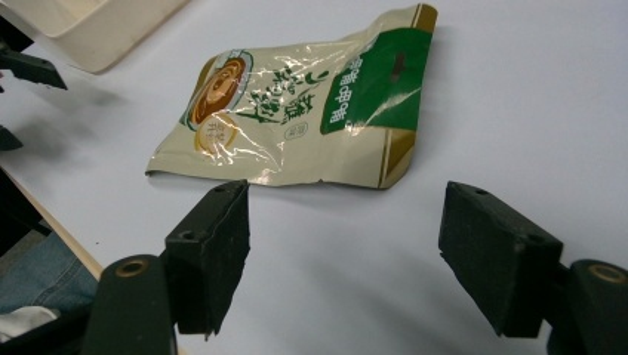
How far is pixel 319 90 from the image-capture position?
18.4 cm

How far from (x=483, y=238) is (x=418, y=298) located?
0.053 m

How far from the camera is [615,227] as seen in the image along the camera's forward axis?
0.370ft

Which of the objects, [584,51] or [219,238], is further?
[584,51]

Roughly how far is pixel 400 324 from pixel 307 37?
21.3 centimetres

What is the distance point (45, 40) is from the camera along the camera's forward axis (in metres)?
0.334

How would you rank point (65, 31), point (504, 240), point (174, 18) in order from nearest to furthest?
point (504, 240) < point (65, 31) < point (174, 18)

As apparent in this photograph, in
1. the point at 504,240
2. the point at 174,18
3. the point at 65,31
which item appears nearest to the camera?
the point at 504,240

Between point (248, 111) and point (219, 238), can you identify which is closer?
point (219, 238)

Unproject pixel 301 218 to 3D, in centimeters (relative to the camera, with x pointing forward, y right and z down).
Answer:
(15.8, -0.6, 2.0)

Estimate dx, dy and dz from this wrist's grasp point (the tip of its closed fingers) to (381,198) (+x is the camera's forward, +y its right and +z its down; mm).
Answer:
(37, 23, 4)

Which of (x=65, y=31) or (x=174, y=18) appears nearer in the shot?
(x=65, y=31)

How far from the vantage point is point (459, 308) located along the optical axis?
0.113 metres

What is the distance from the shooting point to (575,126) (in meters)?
0.139

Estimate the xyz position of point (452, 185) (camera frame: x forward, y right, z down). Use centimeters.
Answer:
(9.3, 4.0, 0.2)

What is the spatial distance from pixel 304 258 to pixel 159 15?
36.7cm

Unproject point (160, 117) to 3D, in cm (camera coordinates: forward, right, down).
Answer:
(26.1, -12.4, -4.9)

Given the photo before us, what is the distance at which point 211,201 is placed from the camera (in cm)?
8.5

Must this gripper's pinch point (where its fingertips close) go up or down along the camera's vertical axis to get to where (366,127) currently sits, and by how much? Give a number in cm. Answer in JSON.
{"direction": "up", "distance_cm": 3.0}

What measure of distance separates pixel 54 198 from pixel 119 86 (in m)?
0.134

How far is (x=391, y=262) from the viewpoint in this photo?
13.1cm

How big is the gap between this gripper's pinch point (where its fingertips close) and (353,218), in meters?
0.040

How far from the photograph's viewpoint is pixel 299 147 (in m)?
0.171

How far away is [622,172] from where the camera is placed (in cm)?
12.2

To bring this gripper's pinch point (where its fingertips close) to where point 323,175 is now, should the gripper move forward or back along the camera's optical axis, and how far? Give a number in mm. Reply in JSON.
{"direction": "forward", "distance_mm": 41}

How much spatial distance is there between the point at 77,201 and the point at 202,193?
115 mm

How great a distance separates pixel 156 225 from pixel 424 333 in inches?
6.05
